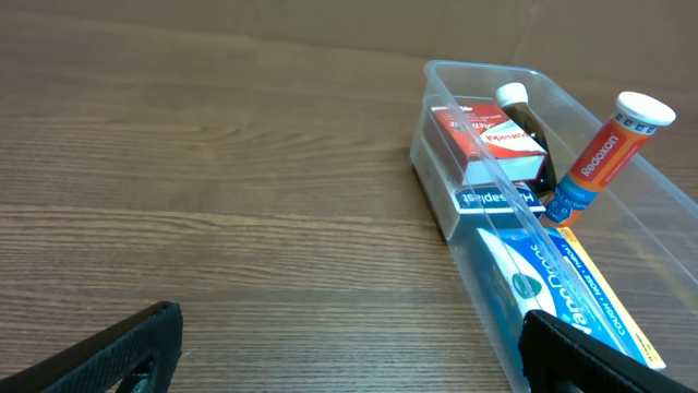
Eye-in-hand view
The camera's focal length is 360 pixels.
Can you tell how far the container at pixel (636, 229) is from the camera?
~10.4 inches
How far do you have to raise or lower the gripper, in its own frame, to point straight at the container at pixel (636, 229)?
down 2.6 inches
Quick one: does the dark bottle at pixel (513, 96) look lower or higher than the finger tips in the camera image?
higher
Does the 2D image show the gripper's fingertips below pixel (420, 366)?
no
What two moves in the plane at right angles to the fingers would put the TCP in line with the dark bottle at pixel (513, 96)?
right 6.2 inches; up 0.4 inches
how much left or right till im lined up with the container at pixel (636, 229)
right 8.5 inches
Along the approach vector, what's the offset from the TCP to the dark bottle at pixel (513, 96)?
~11.0 inches
